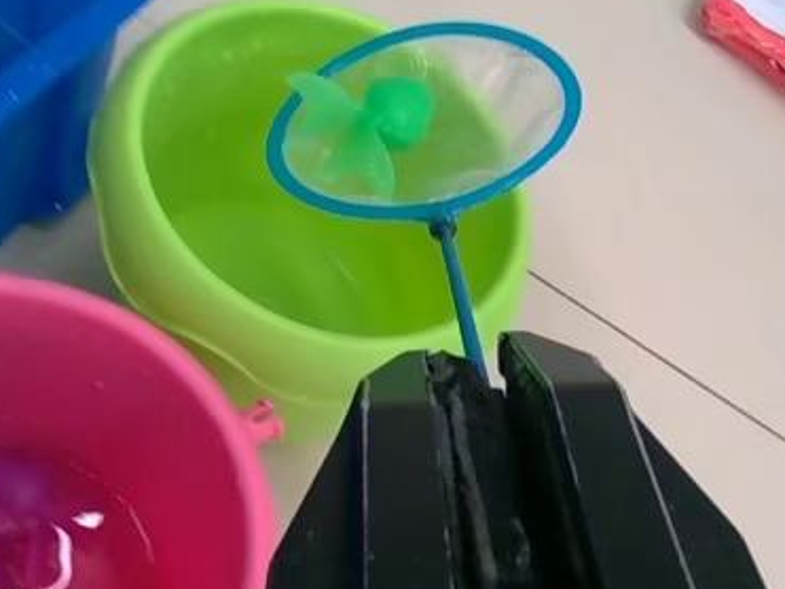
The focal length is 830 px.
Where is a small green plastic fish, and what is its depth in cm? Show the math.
Pixel: (392, 121)
Endpoints: (294, 133), (421, 138)
Span in pixels = sqrt((421 - 294)^2 + (138 - 133)^2) = 127 px
Physical span: about 3.0 cm
Distance = focal length * physical span / span in pixels = 830 * 3.0 / 127 = 19.6 cm
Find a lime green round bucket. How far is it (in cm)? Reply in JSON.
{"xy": [293, 297], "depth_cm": 27.0}
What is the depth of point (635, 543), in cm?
6.1
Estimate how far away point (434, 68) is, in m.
0.206
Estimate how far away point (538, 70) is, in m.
0.208
